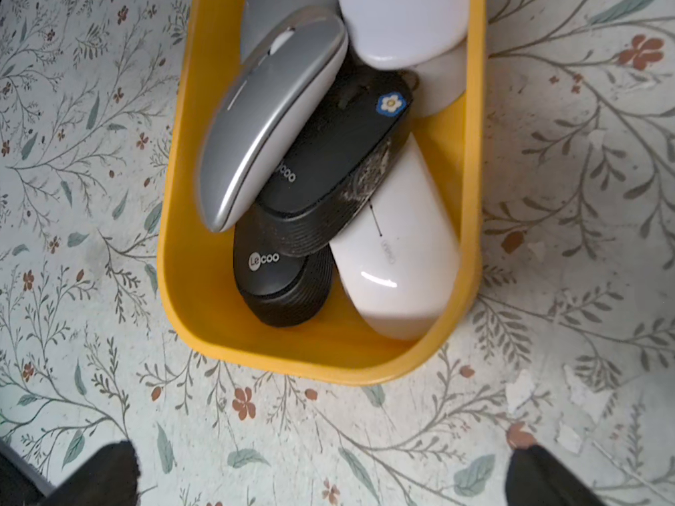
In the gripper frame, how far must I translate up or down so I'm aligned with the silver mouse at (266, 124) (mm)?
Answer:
up 34 mm
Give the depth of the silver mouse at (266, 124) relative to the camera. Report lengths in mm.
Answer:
188 mm
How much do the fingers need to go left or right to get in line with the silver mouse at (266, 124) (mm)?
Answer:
left 26 mm
